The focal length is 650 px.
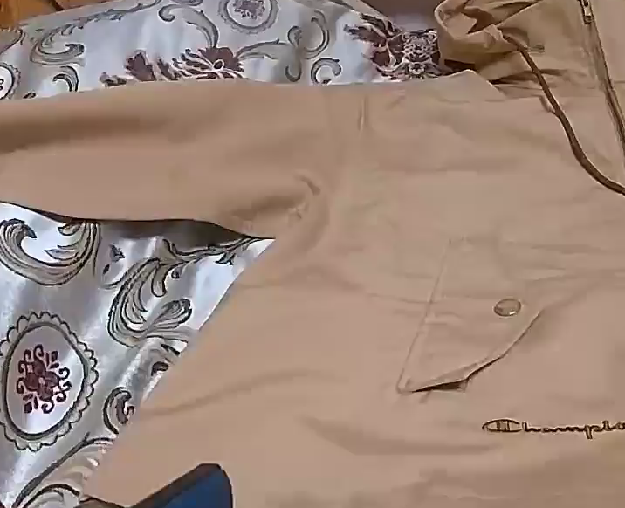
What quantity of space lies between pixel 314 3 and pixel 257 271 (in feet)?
1.507

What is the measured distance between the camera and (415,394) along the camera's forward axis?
10.94 inches

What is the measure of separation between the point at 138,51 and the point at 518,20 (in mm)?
367

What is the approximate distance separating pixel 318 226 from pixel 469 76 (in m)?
0.265

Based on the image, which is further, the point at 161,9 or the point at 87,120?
the point at 161,9

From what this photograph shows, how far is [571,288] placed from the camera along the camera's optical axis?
1.096ft

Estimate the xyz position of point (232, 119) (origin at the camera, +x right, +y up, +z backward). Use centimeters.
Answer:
(-6.6, 10.8, -51.2)

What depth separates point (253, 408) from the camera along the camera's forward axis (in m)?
0.279

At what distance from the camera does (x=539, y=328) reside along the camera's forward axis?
30.8 cm

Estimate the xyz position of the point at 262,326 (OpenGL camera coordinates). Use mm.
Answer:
(-26, -37, -335)

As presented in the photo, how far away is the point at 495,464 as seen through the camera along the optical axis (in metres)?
0.228

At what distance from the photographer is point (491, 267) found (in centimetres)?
36.1

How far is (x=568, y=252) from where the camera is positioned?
365mm

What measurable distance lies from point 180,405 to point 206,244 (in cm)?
17.2

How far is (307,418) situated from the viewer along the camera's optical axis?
0.888ft

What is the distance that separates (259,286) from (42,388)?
0.444 ft

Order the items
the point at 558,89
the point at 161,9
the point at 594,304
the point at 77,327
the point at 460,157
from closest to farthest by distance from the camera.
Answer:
the point at 594,304, the point at 77,327, the point at 460,157, the point at 558,89, the point at 161,9

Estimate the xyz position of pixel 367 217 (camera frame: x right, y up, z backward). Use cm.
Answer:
(3.5, 2.3, -41.7)

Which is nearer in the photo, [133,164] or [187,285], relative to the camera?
[187,285]

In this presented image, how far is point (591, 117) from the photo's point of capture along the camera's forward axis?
1.601 ft

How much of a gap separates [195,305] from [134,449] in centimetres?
13.6

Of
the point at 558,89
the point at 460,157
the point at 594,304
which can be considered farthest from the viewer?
the point at 558,89

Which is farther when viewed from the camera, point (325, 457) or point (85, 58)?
point (85, 58)
